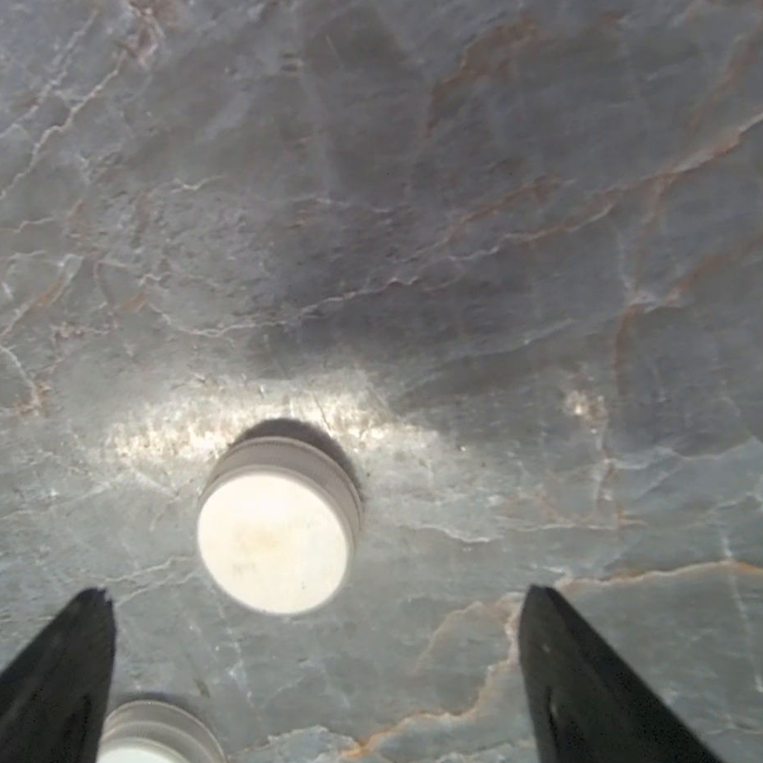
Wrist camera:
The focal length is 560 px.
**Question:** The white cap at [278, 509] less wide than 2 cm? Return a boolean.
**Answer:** false

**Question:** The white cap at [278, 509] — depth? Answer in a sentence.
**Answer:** Measured from the camera, the white cap at [278, 509] is 0.128 m away.

